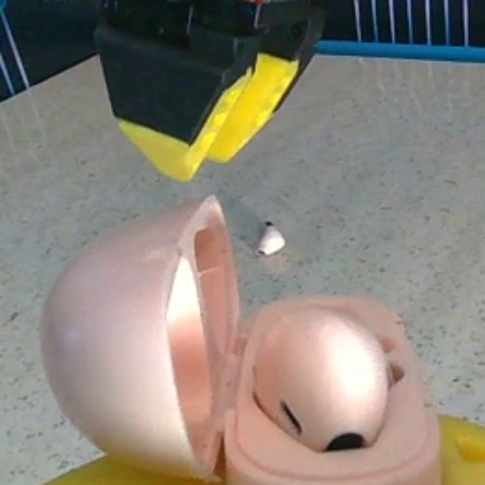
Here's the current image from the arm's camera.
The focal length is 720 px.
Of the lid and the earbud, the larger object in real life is the lid.
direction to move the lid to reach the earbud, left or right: right
